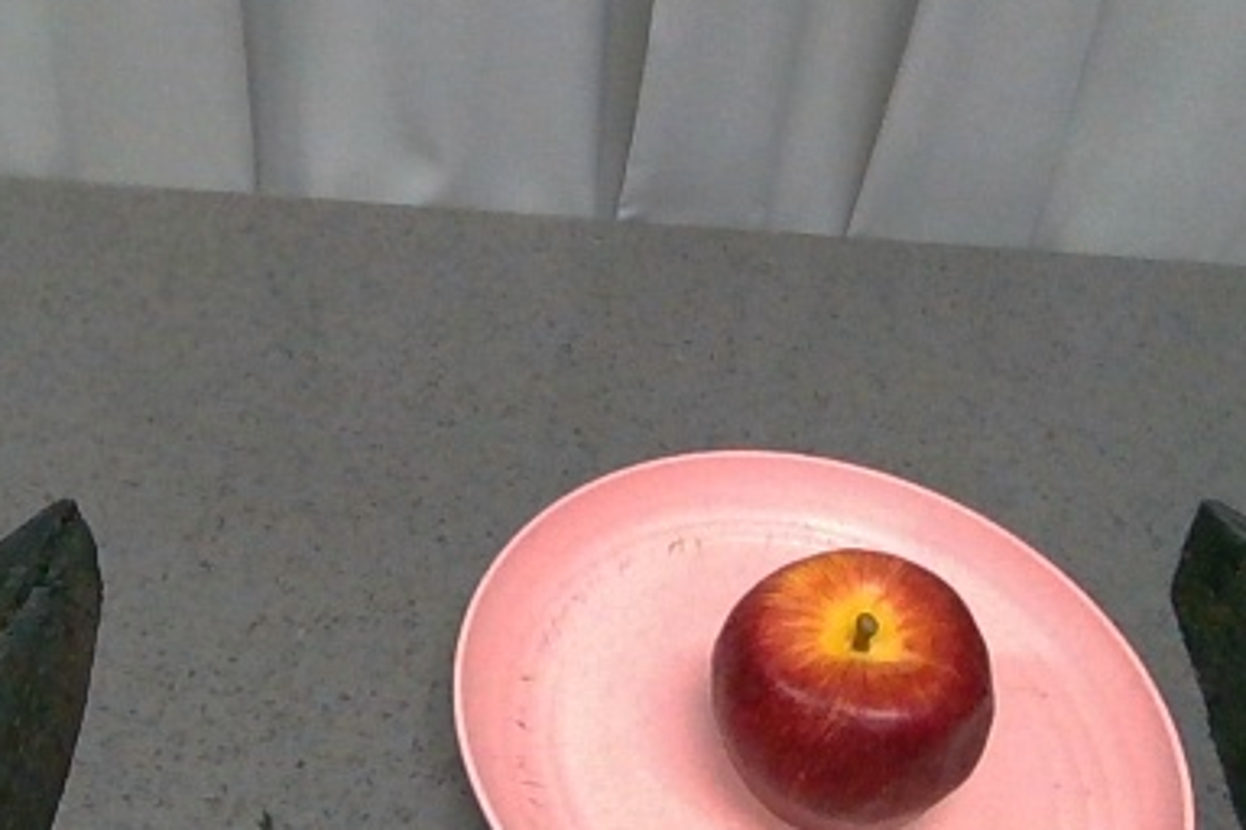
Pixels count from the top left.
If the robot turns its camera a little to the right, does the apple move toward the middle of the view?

Yes.

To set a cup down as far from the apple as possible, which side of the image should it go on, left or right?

Left.

